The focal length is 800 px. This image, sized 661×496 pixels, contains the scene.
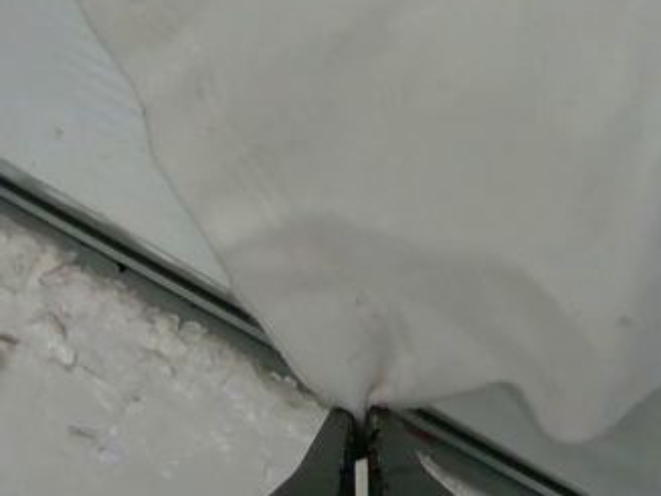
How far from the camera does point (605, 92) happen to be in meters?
0.170

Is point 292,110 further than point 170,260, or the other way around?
point 170,260

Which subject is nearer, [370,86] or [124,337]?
[370,86]

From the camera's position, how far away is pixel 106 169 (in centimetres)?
21.3

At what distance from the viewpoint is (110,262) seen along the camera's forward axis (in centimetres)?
21.8

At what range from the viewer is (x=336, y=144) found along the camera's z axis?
7.44 inches

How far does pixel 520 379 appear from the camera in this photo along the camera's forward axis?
0.183 meters

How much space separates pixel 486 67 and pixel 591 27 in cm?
2.3

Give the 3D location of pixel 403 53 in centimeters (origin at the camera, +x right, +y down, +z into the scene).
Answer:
(1.6, -4.3, 18.2)

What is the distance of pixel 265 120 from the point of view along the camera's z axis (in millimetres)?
194

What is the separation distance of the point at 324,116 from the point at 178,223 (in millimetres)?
50

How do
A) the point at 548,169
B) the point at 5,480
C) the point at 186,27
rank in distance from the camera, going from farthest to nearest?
the point at 5,480 > the point at 186,27 > the point at 548,169

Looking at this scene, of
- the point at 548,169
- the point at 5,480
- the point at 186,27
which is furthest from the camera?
the point at 5,480

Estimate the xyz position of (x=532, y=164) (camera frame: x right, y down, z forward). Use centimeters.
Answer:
(4.5, -1.8, 17.6)

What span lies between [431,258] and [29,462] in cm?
13.6

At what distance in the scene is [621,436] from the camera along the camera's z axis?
185mm

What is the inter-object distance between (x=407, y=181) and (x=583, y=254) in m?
0.043

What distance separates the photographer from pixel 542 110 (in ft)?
0.572

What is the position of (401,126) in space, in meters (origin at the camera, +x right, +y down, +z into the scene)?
(0.016, -0.028, 0.185)

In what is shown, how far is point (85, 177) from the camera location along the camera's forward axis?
21.5 centimetres

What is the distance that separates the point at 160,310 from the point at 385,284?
64mm

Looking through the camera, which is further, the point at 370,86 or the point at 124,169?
the point at 124,169

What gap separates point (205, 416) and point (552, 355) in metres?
0.093
